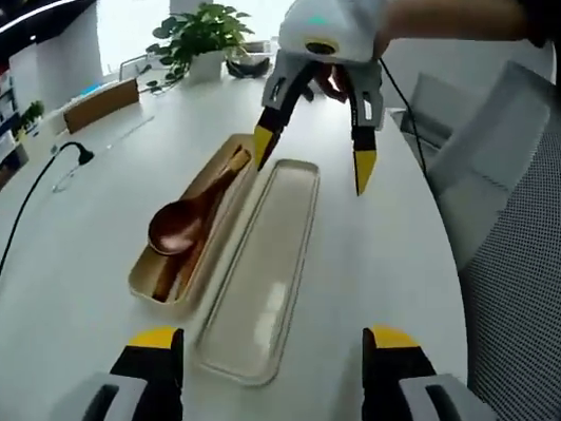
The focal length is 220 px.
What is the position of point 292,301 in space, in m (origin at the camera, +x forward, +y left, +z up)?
(0.151, -0.009, -0.065)

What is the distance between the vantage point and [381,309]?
0.477 feet

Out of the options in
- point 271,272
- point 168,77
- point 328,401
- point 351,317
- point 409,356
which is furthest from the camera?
point 168,77

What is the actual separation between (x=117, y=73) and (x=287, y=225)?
406.0 centimetres

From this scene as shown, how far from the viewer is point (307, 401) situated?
9.9 centimetres

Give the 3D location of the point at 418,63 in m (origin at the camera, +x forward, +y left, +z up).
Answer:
(1.306, -1.150, 1.267)

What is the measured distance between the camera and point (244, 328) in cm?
13.4

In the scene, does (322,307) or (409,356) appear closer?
(409,356)

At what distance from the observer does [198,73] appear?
73.1 cm

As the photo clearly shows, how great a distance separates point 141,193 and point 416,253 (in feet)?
1.026

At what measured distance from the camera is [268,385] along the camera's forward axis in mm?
106

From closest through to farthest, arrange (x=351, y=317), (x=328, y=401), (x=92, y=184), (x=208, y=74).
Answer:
(x=328, y=401)
(x=351, y=317)
(x=92, y=184)
(x=208, y=74)

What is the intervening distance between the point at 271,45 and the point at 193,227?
1.993 m

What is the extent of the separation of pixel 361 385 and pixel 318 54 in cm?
24.0

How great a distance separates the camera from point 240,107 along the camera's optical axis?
46.5cm

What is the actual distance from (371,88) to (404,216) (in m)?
0.141

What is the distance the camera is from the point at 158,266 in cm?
15.1

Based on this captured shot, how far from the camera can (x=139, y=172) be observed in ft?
0.886

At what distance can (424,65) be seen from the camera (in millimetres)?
1273

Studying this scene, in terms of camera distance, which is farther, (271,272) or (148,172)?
(148,172)

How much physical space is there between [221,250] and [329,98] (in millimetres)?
543

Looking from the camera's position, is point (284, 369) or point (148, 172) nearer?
point (284, 369)

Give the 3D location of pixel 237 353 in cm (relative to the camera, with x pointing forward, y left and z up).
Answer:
(12.1, 2.8, -9.2)
